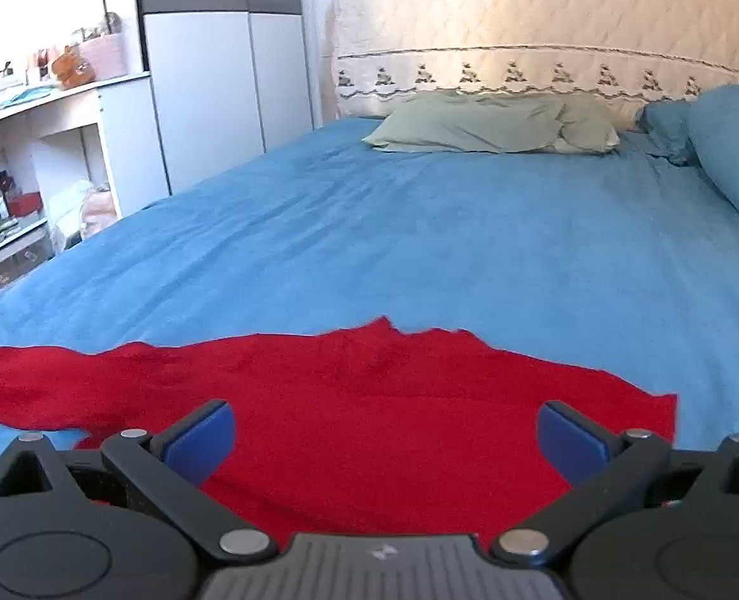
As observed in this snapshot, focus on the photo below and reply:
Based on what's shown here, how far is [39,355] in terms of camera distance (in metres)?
0.43

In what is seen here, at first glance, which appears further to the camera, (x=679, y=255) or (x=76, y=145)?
(x=76, y=145)

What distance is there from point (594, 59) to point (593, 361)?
1.28 meters

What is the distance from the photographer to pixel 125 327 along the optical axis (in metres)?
0.48

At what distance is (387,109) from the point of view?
5.157ft

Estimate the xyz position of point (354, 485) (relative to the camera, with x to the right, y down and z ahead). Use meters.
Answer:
(-0.009, 0.111, 0.269)

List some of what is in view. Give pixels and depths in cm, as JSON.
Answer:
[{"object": "blue bed", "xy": [439, 232], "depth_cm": 64.0}, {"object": "headboard", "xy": [574, 28], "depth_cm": 120.4}, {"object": "red cloth", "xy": [376, 409], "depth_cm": 32.8}]

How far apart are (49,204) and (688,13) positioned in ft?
6.54

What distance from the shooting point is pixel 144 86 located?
1.01 meters

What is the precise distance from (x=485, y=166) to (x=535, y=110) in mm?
292

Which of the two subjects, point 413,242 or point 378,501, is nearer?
point 378,501

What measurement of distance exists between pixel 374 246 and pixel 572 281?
0.26m

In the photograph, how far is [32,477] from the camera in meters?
0.07

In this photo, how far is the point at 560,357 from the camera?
36.4 cm

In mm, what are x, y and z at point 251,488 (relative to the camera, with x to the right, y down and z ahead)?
(-73, 116, 272)

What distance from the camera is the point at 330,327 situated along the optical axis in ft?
1.47

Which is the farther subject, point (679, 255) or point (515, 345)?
point (679, 255)

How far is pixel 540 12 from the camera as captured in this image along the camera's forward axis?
1234 millimetres
